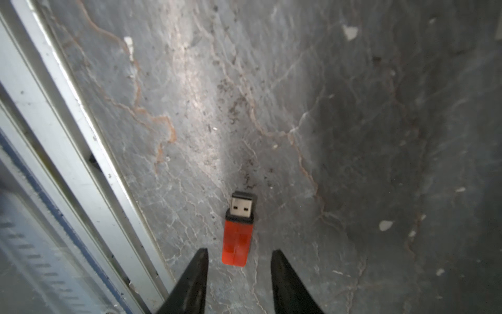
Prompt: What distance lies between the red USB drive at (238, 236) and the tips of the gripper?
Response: About 16 millimeters straight-line.

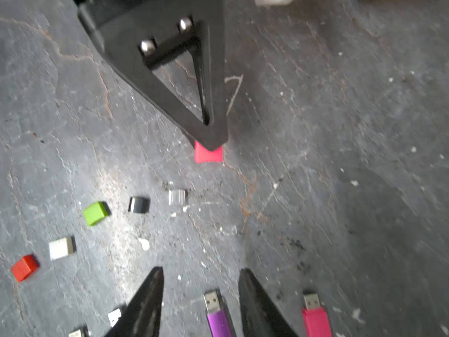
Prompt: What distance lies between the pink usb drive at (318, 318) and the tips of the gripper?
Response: About 148 millimeters straight-line.

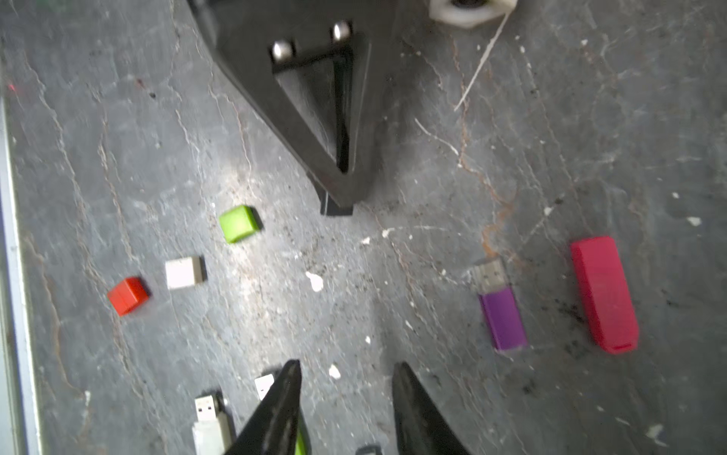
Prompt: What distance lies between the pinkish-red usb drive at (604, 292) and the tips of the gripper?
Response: About 145 millimeters straight-line.

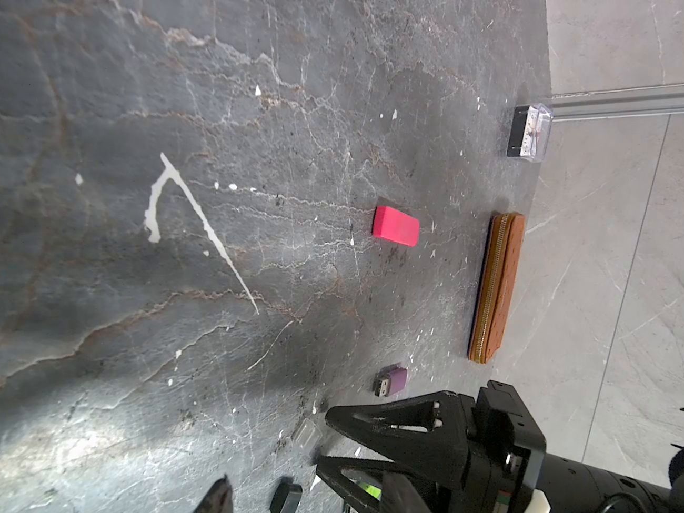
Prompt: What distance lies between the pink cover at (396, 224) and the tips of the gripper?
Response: About 168 millimeters straight-line.

